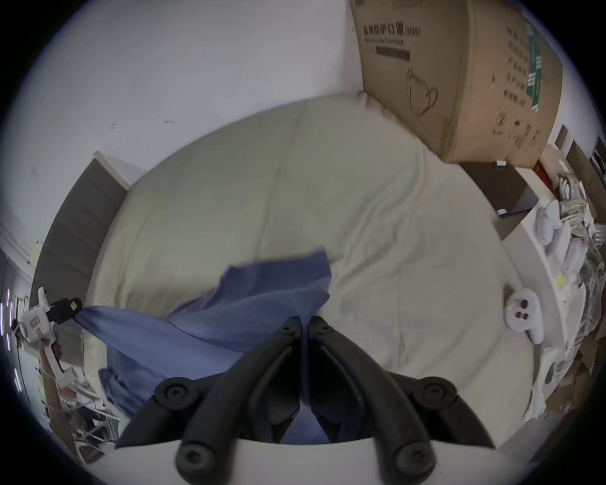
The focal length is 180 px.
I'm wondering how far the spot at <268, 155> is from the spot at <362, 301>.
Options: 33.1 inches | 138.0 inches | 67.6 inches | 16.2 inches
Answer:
16.2 inches
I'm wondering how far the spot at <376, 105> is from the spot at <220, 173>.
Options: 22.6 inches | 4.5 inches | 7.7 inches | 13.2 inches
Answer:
22.6 inches
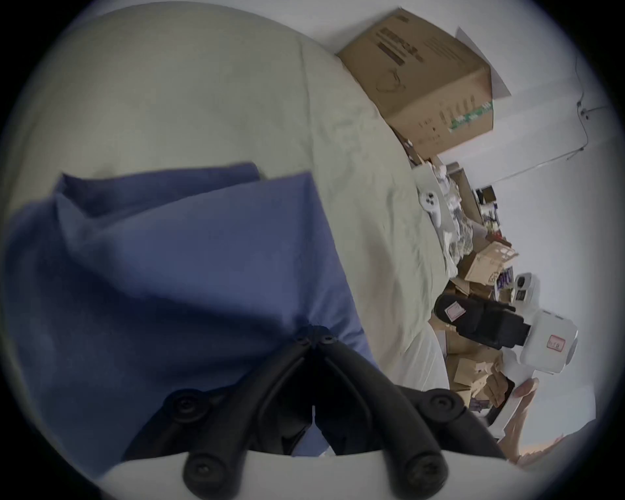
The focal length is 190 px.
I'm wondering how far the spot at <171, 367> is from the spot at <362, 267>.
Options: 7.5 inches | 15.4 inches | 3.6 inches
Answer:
7.5 inches
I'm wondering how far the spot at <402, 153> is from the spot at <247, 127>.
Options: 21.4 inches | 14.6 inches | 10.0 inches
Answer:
21.4 inches
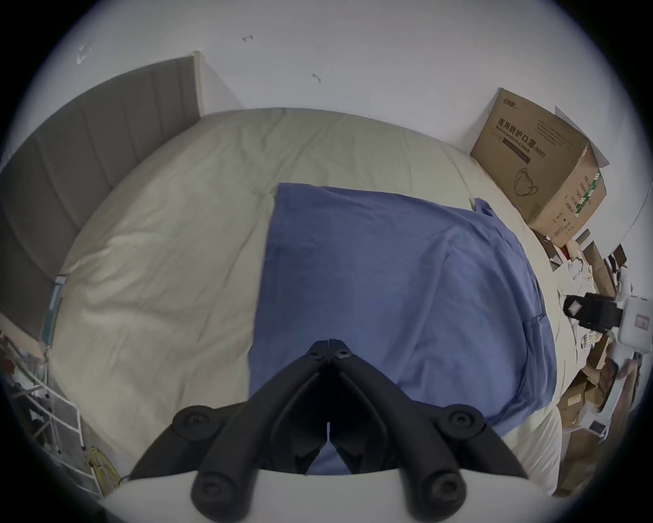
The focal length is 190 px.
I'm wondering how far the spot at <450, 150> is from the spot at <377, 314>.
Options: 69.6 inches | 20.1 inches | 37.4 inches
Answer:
37.4 inches
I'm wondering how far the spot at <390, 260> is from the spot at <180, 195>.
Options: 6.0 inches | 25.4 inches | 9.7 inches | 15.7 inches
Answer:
15.7 inches
